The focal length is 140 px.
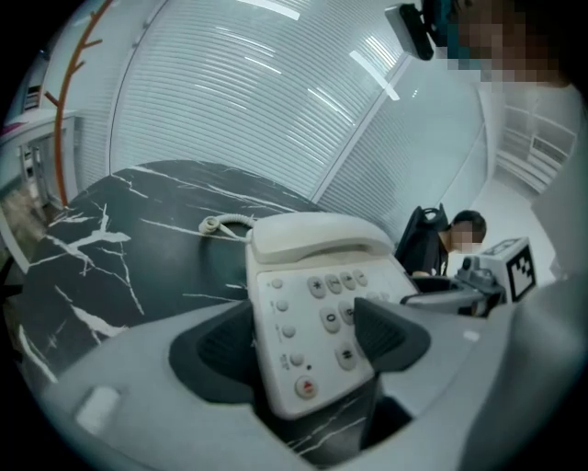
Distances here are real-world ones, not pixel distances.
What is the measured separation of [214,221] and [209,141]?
1.771 feet

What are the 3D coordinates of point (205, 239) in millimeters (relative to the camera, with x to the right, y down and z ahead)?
(-143, 8, 198)

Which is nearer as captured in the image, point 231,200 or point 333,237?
point 333,237

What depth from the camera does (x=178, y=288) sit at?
0.125m

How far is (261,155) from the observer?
0.585 metres

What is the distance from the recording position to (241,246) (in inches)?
9.12

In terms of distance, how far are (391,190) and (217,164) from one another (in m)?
1.012

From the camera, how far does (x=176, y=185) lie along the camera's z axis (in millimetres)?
254

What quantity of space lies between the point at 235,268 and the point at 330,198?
0.643m

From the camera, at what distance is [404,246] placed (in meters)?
0.573

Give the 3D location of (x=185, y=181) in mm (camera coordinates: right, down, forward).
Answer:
(-275, -133, 281)

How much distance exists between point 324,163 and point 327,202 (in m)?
0.206

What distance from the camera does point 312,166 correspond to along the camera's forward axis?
649 millimetres

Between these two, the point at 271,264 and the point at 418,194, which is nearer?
the point at 271,264

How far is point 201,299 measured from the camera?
133 millimetres

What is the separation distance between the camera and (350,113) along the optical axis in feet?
1.666

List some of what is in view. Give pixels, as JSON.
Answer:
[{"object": "red button", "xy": [307, 388]}]

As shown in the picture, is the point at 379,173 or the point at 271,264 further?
the point at 379,173
